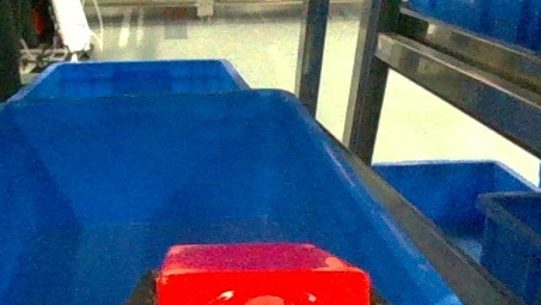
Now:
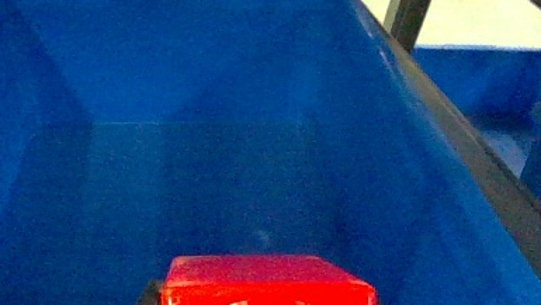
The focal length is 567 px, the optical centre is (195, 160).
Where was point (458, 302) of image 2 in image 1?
out of view
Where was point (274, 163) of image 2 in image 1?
hidden
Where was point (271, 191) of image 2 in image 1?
hidden
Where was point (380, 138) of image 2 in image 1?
[322, 203]
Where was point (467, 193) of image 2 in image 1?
[381, 221]
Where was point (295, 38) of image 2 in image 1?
[254, 141]
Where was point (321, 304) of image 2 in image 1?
on the gripper
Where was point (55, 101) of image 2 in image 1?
[48, 207]
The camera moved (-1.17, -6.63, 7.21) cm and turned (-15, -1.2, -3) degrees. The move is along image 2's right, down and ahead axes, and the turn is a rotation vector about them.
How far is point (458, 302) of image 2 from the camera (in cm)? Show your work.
In image 1: out of view, so can't triangulate
Depth by eye: about 28.2 cm
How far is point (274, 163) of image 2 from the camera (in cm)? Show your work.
In image 1: hidden, so can't triangulate
Depth by eye: about 56.5 cm
